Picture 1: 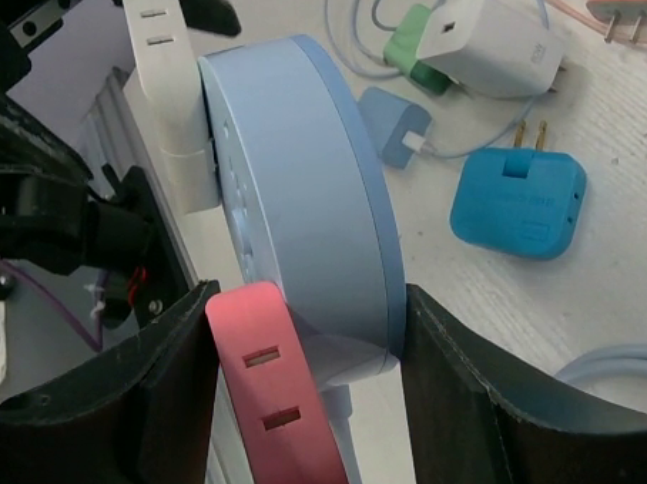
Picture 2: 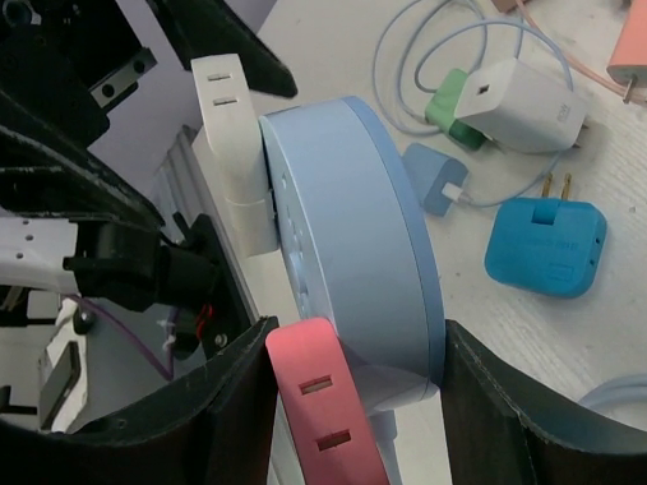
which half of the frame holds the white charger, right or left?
Right

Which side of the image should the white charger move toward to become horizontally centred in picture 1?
Left

